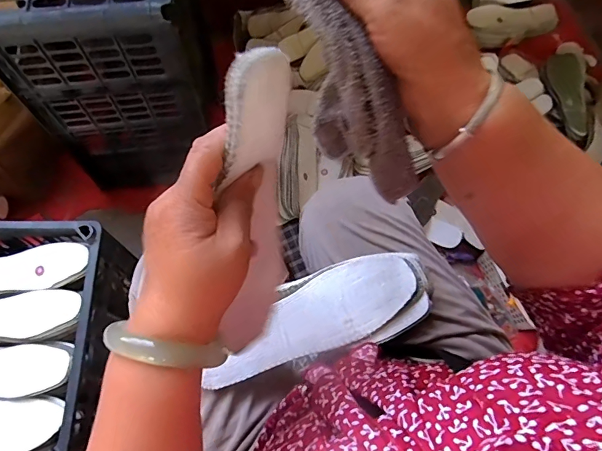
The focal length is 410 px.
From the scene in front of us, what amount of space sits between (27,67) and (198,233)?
0.539 m

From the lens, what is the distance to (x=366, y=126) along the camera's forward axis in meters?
0.262

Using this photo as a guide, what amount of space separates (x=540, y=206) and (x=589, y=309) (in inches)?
3.03

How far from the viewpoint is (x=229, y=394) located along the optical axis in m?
0.384

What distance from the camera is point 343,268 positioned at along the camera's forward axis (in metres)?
0.416

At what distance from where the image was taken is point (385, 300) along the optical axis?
40.5cm

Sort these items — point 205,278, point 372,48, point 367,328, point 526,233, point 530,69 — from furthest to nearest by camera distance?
1. point 530,69
2. point 367,328
3. point 526,233
4. point 372,48
5. point 205,278

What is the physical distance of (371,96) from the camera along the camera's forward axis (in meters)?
0.254

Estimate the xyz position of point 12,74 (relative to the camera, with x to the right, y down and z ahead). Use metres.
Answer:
(-0.423, -0.222, 0.570)

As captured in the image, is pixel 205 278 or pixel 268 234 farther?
pixel 268 234

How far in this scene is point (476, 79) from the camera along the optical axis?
0.822 feet

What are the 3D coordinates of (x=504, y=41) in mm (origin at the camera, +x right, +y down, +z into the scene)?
(540, -492, 1145)

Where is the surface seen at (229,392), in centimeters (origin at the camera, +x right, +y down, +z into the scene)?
(-6.9, 15.8, 38.5)

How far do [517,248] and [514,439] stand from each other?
0.437 feet

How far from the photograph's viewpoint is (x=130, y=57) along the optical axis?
58.0 centimetres

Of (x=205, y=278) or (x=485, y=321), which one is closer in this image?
(x=205, y=278)

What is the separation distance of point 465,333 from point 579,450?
0.228 metres

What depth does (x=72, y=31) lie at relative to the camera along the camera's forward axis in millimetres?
522

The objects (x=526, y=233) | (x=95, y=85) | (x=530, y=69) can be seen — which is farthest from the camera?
(x=530, y=69)

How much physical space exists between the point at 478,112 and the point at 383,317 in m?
0.217

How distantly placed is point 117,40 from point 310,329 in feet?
1.524

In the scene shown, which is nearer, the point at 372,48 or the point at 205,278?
the point at 205,278

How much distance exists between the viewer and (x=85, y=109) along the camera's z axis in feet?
2.189
